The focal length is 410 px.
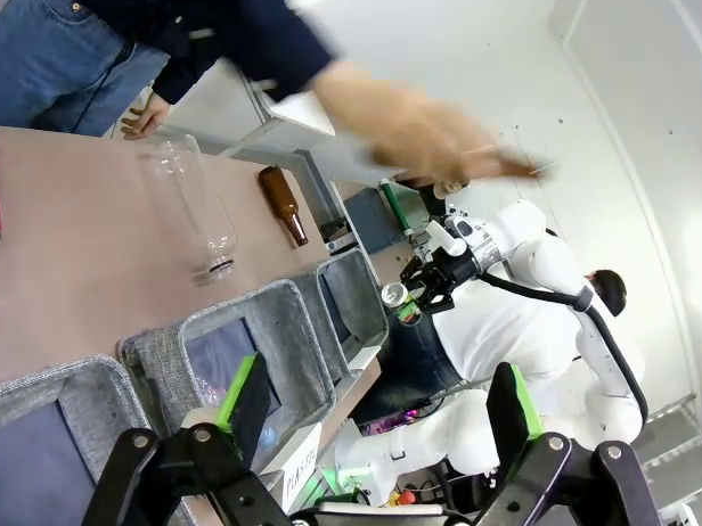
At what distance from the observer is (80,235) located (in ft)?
1.407

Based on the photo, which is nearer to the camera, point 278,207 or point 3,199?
point 3,199

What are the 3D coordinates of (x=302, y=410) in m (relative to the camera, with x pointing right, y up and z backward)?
(-0.079, -0.241, -0.644)

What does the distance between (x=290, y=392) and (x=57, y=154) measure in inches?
19.70

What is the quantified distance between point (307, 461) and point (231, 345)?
0.207 meters

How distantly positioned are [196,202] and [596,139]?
2836 mm

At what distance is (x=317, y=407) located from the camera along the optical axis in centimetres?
64.1

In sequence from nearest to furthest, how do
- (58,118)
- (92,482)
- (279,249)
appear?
(92,482) < (58,118) < (279,249)

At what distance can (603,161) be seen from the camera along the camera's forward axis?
2.499 meters

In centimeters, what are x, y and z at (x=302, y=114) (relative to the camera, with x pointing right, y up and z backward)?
(-16.5, 51.1, -135.3)

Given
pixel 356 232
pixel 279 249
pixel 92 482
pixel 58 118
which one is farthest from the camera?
pixel 356 232

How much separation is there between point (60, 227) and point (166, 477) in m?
0.442

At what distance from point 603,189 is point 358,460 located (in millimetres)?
2588

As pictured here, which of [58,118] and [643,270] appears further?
[643,270]

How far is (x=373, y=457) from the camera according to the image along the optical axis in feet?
2.956

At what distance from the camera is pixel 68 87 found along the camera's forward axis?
18.46 inches

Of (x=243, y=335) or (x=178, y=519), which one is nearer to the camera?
(x=178, y=519)

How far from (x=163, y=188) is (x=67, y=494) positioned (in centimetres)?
46.2

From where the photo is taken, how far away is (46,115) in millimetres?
520

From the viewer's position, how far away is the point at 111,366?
12.14 inches

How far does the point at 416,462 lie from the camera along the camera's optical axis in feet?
2.784

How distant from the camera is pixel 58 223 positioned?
402 millimetres

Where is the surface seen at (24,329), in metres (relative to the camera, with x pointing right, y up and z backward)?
(-0.332, -0.066, -0.325)
